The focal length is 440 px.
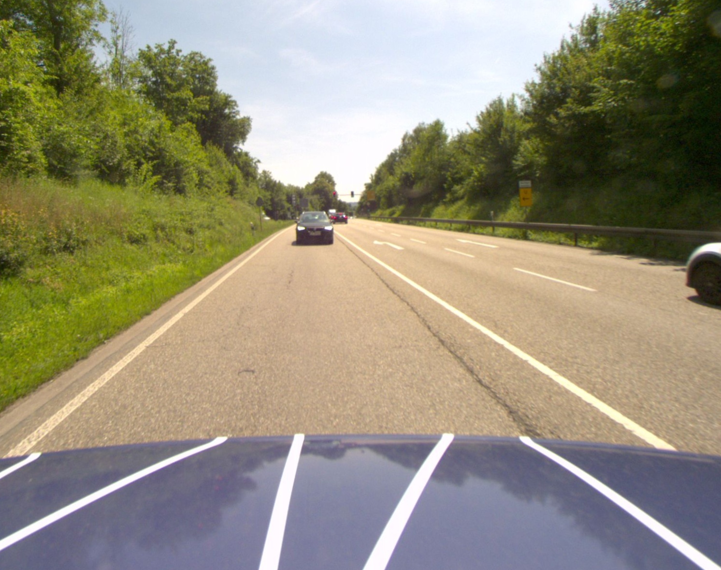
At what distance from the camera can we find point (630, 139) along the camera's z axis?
18490mm

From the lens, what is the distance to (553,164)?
2791 centimetres

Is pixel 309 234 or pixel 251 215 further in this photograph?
pixel 251 215

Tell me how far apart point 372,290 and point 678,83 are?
40.2 feet

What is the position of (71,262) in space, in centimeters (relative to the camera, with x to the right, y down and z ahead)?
(-601, -43, 841)

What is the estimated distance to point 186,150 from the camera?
889 inches

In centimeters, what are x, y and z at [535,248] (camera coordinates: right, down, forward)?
(655, -154, 1802)

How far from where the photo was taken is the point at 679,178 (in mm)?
16895

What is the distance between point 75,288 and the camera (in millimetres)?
7599

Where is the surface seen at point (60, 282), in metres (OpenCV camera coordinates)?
(-5.55, -0.01, 7.51)

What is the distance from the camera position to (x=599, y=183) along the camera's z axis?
2318 centimetres

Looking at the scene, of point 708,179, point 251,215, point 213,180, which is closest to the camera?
point 708,179

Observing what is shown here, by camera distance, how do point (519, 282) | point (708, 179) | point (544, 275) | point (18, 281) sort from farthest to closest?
point (708, 179), point (544, 275), point (519, 282), point (18, 281)

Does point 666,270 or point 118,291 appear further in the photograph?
point 666,270

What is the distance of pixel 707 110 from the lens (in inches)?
579

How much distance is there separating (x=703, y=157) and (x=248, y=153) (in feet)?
191

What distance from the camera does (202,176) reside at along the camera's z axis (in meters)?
25.6

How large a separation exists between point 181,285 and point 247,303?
2.62 m

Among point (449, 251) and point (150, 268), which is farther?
point (449, 251)

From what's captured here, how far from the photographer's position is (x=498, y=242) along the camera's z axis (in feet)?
69.4

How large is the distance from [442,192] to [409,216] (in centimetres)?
698

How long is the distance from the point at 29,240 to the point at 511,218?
84.0ft

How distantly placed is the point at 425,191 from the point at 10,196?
5162 centimetres
